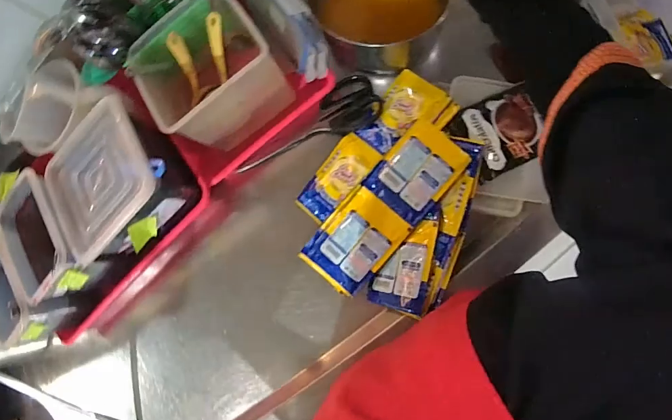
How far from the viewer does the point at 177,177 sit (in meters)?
0.49

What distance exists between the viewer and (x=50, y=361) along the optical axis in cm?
58.6

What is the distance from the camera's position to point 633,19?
1.410ft

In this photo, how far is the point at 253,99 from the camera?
0.46 metres

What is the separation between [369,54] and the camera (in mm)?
501

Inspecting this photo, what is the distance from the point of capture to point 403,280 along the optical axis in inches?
18.11

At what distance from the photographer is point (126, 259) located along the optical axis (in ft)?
1.68

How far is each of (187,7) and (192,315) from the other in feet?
1.30

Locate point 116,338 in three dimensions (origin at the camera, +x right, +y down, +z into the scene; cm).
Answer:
(-34.2, 19.1, 55.8)

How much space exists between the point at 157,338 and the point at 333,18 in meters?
0.51

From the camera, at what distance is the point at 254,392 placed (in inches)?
20.64

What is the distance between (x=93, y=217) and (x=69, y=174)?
0.07 m

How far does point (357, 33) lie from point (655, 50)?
41.7cm

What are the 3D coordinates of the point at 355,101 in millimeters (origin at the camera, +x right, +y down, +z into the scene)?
(24, -134, 506)

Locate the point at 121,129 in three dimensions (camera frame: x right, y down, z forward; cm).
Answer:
(-22.6, -8.7, 39.4)

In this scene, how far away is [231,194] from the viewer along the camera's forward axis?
56.4cm
